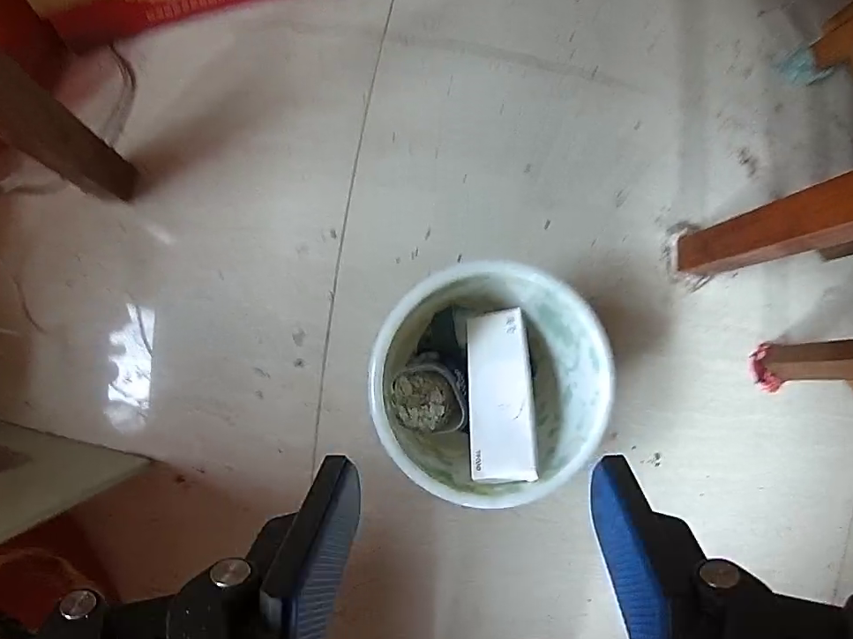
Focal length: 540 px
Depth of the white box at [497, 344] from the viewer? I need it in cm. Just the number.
45.4

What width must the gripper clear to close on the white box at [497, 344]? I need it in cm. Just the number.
5.1

